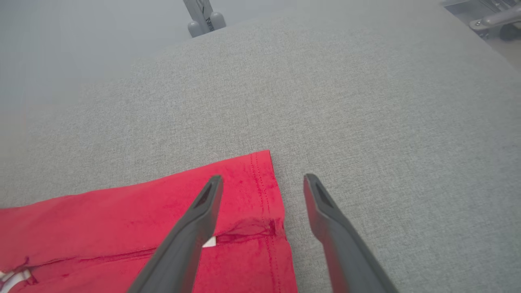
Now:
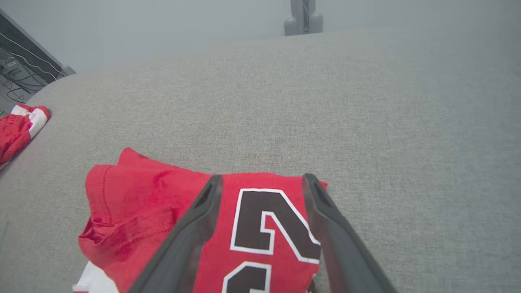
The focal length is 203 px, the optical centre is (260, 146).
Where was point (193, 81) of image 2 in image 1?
[88, 107]
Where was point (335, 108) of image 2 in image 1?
[206, 101]
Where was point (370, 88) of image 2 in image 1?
[233, 77]
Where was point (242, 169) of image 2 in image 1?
[133, 175]
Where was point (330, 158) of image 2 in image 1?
[201, 145]
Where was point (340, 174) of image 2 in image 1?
[209, 155]
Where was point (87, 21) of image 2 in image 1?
out of view
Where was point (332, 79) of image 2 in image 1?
[205, 76]
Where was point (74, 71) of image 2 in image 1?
out of view
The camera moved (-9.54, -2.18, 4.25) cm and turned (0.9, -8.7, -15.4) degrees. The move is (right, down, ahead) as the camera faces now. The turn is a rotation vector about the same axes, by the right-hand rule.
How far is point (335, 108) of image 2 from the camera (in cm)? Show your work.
Match in image 1: (206, 101)
Lens distortion: small
Corrected for the turn = (206, 101) rotated by (-0.9, 8.7, 15.4) degrees = (251, 97)
Shift in x = 251 - 335 = -84 px
Pixels from centre = 251 - 260 = -9 px
Depth = (focal length × move right - pixels from centre × move ahead) / shift = (203 × (-9.54) - (-9) × 4.25) / (-84) = (-1936.62 - (-38.25)) / (-84) = -1898.37 / (-84) = 22.6 cm
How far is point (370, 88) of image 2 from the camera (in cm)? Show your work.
Match in image 1: (233, 77)
Lens distortion: small
Corrected for the turn = (233, 77) rotated by (-0.9, 8.7, 15.4) degrees = (282, 80)
Shift in x = 282 - 370 = -88 px
Pixels from centre = 282 - 260 = 22 px
Depth = (focal length × move right - pixels from centre × move ahead) / shift = (203 × (-9.54) - 22 × 4.25) / (-88) = (-1936.62 - 93.5) / (-88) = -2030.12 / (-88) = 23.1 cm
